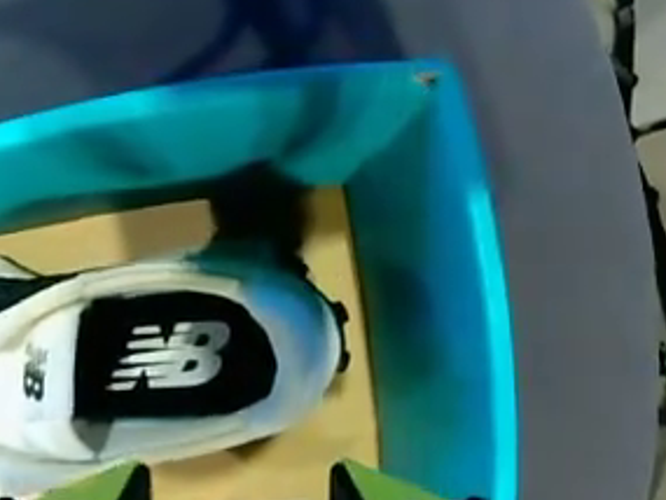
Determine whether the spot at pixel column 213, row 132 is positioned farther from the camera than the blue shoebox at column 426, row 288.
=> no
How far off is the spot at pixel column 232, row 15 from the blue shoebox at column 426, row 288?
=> approximately 200 millimetres
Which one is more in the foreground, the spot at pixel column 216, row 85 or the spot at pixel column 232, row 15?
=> the spot at pixel column 216, row 85
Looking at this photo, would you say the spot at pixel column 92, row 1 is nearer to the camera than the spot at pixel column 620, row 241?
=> yes
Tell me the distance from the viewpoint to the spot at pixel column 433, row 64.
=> approximately 138 millimetres
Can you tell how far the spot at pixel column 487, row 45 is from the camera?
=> approximately 301 millimetres
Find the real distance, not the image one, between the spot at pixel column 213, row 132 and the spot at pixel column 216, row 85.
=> approximately 24 millimetres
